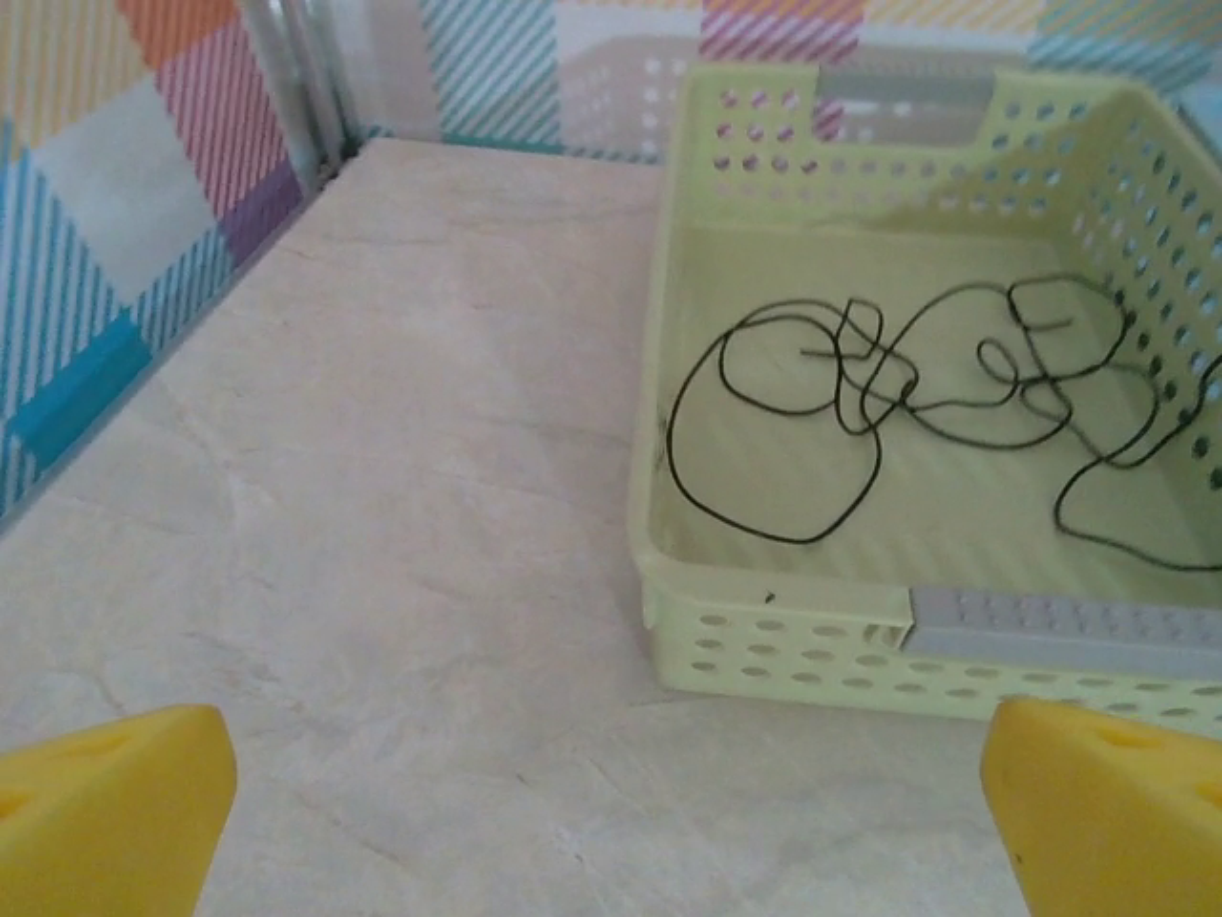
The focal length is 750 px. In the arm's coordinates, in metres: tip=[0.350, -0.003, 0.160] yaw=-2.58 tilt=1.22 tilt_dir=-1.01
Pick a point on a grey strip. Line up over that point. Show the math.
Grey strip: at (1060, 627)
Where the gripper would land: below the image
Error right in the image: about 0.099 m
Error up in the image: about 0.045 m
Image right, in the arm's axes = (cos(yaw), sin(yaw)) = (cos(-2.58), sin(-2.58)) = (-0.846, -0.533)
Image up, in the arm's axes = (-sin(yaw), cos(yaw)) = (0.533, -0.846)
Move = error right * image right + error up * image up = 0.099 * (-0.846, -0.533) + 0.045 * (0.533, -0.846) = (-0.060, -0.091) m
Goal = tip + move = (0.350, -0.003) + (-0.060, -0.091) = (0.290, -0.094) m
Length of the move = sqrt((-0.060)^2 + (-0.091)^2) = 0.109 m
Lined up to begin with (within 0.02 m)? 0.109 >= 0.02, so no
